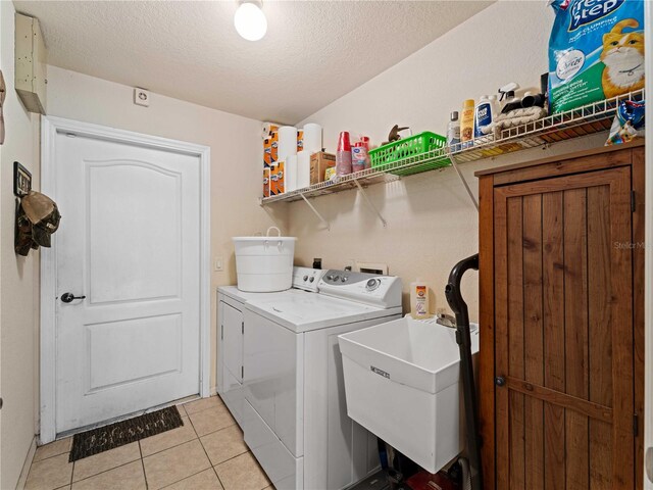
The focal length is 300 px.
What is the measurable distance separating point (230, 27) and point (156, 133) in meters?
1.11

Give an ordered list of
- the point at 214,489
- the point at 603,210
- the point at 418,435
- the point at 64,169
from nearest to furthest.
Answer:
1. the point at 603,210
2. the point at 418,435
3. the point at 214,489
4. the point at 64,169

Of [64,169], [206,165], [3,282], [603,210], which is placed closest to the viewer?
[603,210]

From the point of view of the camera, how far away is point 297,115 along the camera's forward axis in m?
2.71

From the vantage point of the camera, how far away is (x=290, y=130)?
2.57 m

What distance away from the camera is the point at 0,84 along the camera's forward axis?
3.79 feet

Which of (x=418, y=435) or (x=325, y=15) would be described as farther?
(x=325, y=15)

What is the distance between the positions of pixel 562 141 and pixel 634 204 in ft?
1.94

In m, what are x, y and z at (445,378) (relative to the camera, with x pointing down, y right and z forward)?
(0.46, 0.41, 1.06)

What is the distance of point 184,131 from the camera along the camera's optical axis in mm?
2445

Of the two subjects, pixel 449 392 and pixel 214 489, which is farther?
pixel 214 489

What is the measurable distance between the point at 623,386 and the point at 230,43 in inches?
86.6

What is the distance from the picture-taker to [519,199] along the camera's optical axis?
98 centimetres

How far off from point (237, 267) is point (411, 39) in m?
1.87

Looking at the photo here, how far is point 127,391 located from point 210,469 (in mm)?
973

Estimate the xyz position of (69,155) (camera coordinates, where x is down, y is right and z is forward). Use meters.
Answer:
(-0.60, -1.73, 2.06)

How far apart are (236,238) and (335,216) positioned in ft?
2.52

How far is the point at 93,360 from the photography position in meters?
2.14

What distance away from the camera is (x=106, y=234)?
2.18 metres

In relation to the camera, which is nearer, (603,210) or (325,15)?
(603,210)

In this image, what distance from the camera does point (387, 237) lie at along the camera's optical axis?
193 cm

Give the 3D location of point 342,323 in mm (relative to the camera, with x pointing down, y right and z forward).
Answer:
(384, 78, 1502)

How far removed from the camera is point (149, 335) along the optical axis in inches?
92.1
